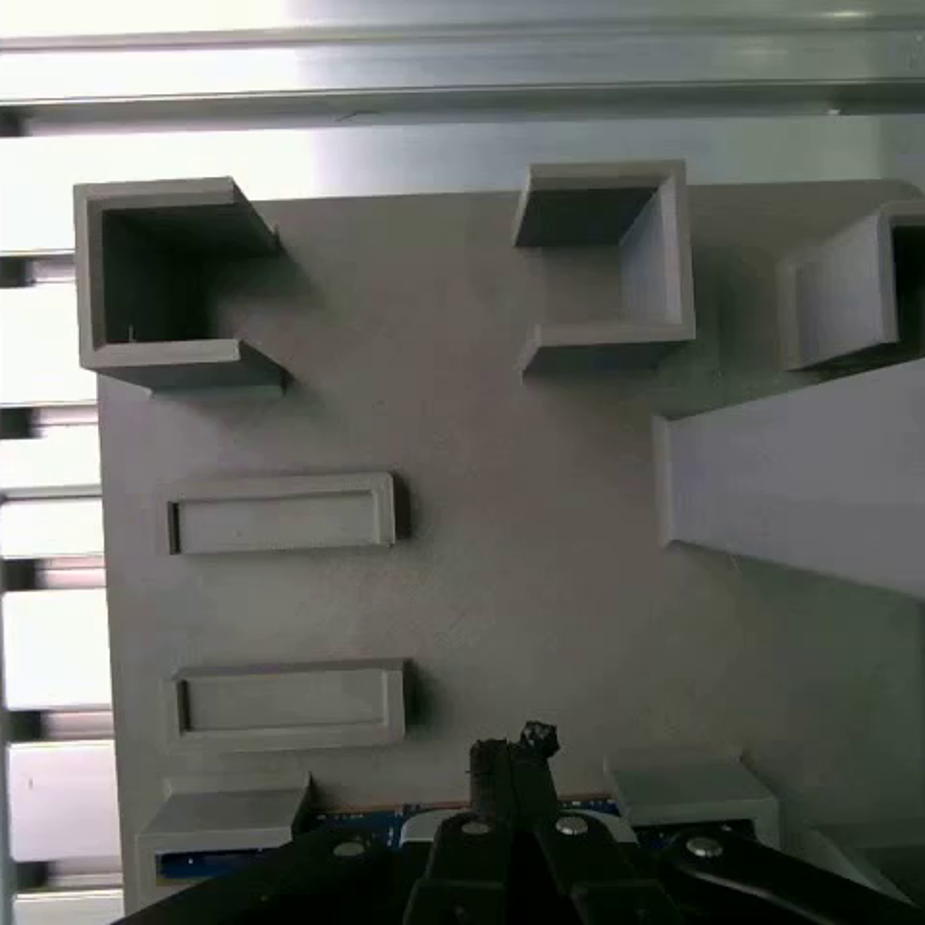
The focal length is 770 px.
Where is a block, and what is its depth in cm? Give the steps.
Location: (330, 704)
Edge pixels: (168, 713), (405, 701)
Apparent span = sqrt((405 - 168)^2 + (713 - 701)^2) = 237 px
Real span ≈ 5.6 cm
Depth = focal length * real span / apparent span = 770 * 5.6 / 237 = 18.2 cm
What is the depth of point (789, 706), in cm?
19.7
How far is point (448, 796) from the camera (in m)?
0.194
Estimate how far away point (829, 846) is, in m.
0.191
